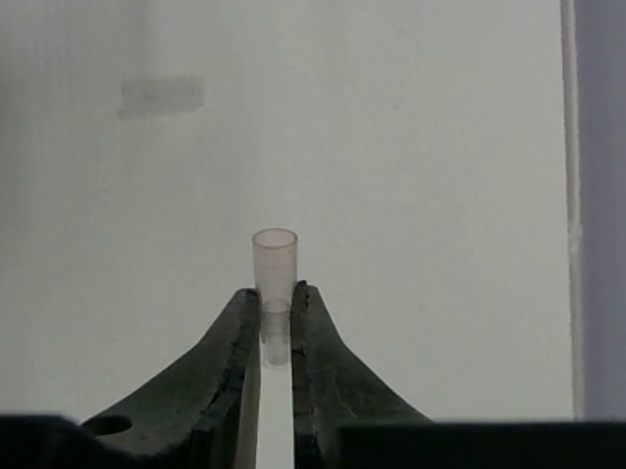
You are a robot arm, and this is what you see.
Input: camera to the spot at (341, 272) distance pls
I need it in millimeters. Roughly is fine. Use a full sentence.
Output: The z-distance from the camera to the spot at (341, 272) is 379 millimetres.
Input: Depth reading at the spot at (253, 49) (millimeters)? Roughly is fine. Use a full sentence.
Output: The photo places the spot at (253, 49) at a depth of 341 millimetres.
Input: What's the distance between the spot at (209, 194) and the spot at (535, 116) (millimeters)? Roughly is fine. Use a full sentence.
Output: In the real scene, the spot at (209, 194) and the spot at (535, 116) are separated by 309 millimetres, point to point.
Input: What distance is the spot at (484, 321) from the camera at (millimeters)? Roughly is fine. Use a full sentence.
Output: Measured from the camera, the spot at (484, 321) is 467 millimetres away.
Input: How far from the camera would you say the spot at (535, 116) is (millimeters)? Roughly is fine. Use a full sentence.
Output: The range from the camera to the spot at (535, 116) is 515 millimetres.
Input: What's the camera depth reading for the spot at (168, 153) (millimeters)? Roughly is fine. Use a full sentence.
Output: The photo places the spot at (168, 153) at a depth of 309 millimetres.
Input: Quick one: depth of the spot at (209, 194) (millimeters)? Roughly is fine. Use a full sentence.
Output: The spot at (209, 194) is at a depth of 323 millimetres.
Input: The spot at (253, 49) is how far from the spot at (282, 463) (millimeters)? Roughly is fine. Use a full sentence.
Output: From the spot at (282, 463) to the spot at (253, 49) it is 223 millimetres.
